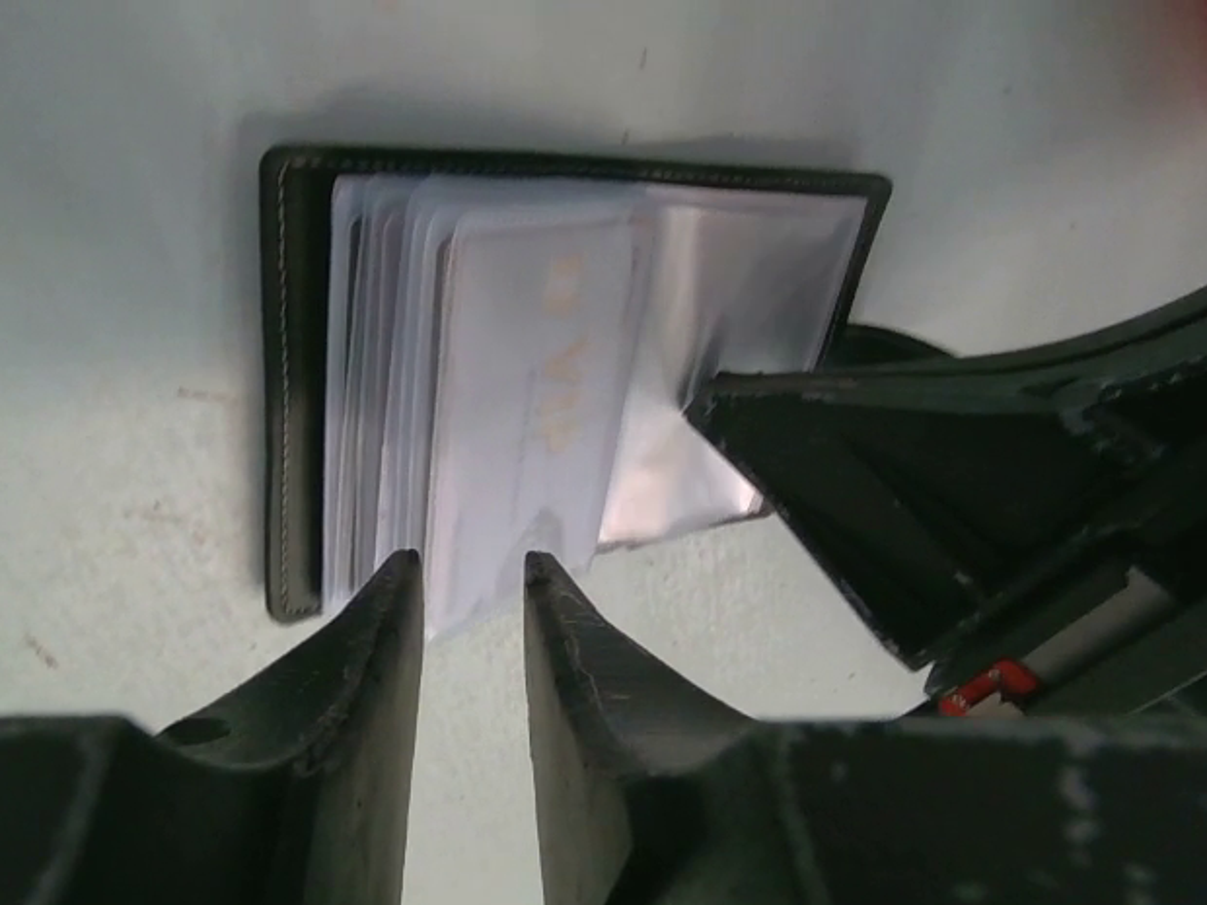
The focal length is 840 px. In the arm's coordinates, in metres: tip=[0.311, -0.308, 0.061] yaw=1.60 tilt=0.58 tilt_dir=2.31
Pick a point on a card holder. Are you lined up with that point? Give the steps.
Card holder: at (300, 170)
Going straight down, the gripper lands at: (409, 496)
Error right in the image: about -0.011 m
Error up in the image: about 0.063 m
Image right, in the arm's axes = (cos(yaw), sin(yaw)) = (cos(1.60), sin(1.60)) = (-0.029, 1.000)
Image up, in the arm's axes = (-sin(yaw), cos(yaw)) = (-1.000, -0.029)
Move = error right * image right + error up * image up = -0.011 * (-0.029, 1.000) + 0.063 * (-1.000, -0.029) = (-0.063, -0.013) m
Target = tip + move = (0.311, -0.308) + (-0.063, -0.013) = (0.248, -0.321) m
Distance to move = sqrt((-0.063)^2 + (-0.013)^2) = 0.064 m
Lined up (within 0.02 m)? 0.064 >= 0.02, so no
